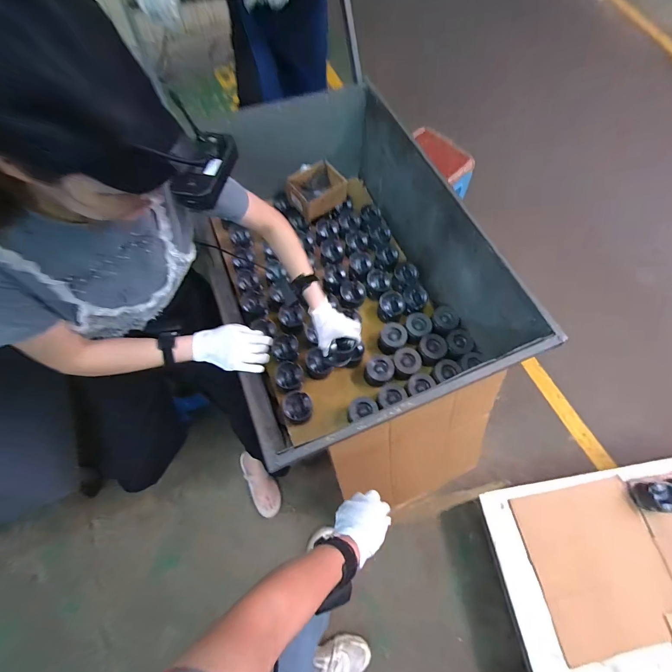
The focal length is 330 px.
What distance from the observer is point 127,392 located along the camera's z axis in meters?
1.019

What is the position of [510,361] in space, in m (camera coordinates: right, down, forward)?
(0.402, 0.059, 0.761)

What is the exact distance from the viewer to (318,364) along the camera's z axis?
3.571 feet

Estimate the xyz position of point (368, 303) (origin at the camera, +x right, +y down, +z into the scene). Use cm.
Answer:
(11.9, -12.0, 121.3)

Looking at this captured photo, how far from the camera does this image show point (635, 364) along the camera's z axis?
154.3cm

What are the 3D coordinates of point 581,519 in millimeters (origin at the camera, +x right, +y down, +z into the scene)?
(780, 581, 1045)

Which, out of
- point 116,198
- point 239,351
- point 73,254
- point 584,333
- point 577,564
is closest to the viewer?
point 116,198

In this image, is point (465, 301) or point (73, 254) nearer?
point (73, 254)

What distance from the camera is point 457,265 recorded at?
1.066 metres

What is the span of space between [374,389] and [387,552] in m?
0.556

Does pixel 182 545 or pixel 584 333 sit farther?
pixel 584 333

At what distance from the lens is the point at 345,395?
112.2cm

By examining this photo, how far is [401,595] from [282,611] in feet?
3.221

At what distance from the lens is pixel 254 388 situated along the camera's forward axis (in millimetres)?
730

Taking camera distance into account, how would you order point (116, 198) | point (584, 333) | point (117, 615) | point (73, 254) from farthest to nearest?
point (584, 333), point (117, 615), point (73, 254), point (116, 198)

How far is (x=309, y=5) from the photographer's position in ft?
4.187

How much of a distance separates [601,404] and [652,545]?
689 millimetres

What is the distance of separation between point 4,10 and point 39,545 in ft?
4.749

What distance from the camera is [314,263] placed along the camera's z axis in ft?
4.124

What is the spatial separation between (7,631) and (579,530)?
1.845m

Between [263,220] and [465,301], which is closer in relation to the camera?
[263,220]

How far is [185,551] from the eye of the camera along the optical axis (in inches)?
49.85

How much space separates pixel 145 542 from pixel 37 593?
32.7 centimetres
